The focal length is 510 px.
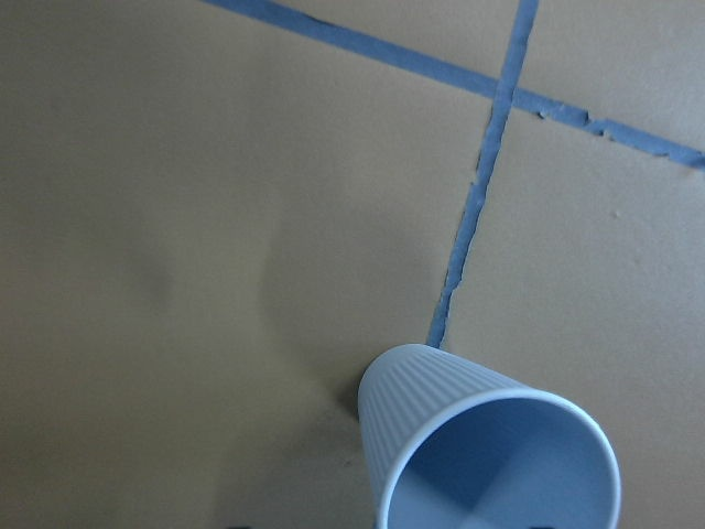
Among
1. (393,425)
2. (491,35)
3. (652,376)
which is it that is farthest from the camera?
(652,376)

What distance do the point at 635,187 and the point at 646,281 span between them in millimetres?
52

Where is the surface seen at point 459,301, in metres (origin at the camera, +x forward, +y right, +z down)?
(0.264, 0.055, 0.018)

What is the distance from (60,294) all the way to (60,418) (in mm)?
58

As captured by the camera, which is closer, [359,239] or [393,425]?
[393,425]

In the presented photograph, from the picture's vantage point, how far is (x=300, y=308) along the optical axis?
0.250m

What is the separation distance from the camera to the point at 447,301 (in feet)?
0.865

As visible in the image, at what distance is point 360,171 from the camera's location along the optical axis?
24.7cm

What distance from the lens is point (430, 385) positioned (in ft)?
0.599

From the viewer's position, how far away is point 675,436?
29.9 centimetres

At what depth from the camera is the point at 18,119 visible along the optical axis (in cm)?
21.8

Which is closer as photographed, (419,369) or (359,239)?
(419,369)

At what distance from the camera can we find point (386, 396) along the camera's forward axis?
0.669 ft

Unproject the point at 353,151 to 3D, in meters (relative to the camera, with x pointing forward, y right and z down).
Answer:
(0.245, 0.000, -0.056)

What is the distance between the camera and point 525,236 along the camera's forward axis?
0.267m

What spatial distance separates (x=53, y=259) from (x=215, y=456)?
0.390ft

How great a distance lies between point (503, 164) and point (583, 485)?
15.1cm

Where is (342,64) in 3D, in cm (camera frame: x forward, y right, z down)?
(24.0, -0.5, -9.5)

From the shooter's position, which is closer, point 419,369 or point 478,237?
point 419,369

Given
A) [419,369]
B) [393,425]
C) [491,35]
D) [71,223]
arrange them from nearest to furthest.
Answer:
[393,425] < [419,369] < [71,223] < [491,35]

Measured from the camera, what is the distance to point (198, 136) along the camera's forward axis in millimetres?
232

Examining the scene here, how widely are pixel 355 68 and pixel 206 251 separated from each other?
0.362 ft

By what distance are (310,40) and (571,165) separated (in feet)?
0.479
